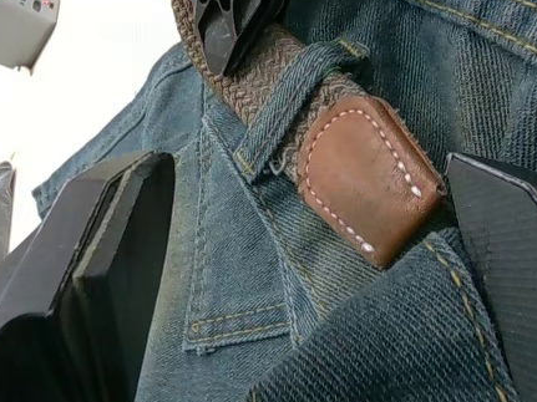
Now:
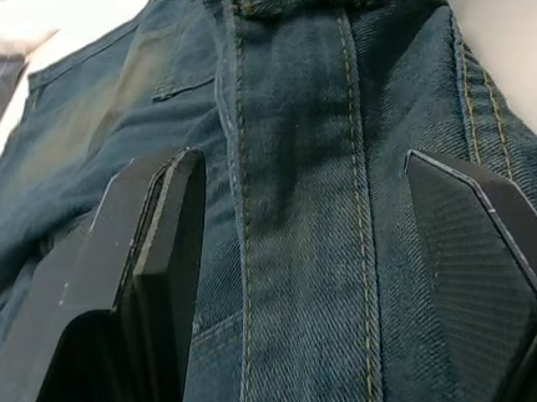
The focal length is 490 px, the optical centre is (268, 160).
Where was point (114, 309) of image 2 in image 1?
on the gripper
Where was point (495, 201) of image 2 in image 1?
on the gripper
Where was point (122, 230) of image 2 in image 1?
on the gripper
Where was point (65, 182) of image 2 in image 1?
hidden
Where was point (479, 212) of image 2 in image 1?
on the gripper
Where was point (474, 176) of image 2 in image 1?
on the gripper
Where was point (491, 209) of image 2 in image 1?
on the gripper
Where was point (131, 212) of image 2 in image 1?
on the gripper
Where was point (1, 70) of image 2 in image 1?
out of view
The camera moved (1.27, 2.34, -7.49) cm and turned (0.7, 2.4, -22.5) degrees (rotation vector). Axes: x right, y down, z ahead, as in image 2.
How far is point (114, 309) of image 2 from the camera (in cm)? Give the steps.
In image 1: it moves with the camera, so can't triangulate
Depth ≈ 5.4 cm
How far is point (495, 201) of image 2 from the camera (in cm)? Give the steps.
In image 1: it moves with the camera, so can't triangulate
Depth ≈ 7.0 cm
